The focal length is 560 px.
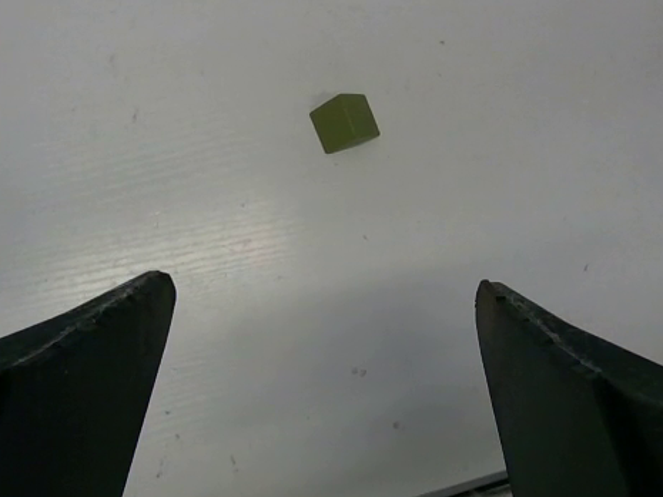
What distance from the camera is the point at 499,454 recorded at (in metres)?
0.354

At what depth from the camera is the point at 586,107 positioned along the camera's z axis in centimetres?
37.4

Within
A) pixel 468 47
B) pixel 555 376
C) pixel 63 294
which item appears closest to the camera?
pixel 555 376

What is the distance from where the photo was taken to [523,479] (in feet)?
0.361

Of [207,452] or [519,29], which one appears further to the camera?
[519,29]

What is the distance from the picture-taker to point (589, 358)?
0.090 m

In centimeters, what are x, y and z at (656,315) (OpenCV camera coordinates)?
(21.8, 4.5, 36.9)

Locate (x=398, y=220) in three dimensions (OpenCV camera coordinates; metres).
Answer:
(0.043, -0.018, 0.358)

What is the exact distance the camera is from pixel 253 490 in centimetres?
33.9

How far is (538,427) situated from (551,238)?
0.287 m

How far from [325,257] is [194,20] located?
0.173m

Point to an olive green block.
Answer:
(344, 123)

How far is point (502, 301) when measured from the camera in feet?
0.411

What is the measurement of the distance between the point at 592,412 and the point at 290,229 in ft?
0.922

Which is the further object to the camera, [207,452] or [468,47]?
[468,47]

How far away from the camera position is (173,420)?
1.109 ft

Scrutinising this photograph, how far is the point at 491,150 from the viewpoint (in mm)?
366

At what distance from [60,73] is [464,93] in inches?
10.12
